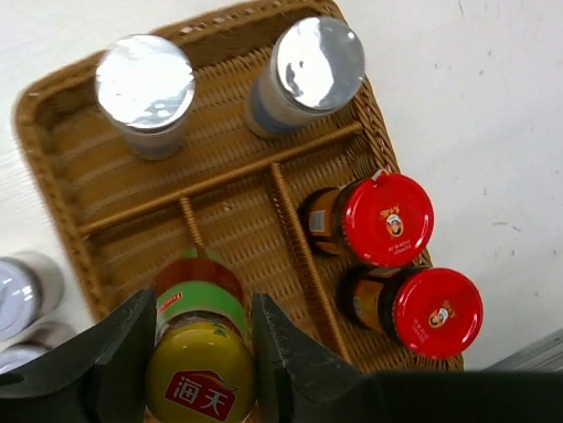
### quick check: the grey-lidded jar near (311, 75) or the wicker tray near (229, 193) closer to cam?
the grey-lidded jar

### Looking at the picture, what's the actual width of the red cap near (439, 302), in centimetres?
6.5cm

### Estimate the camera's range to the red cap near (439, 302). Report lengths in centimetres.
30.7cm

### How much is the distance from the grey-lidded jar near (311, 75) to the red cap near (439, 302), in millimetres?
180mm

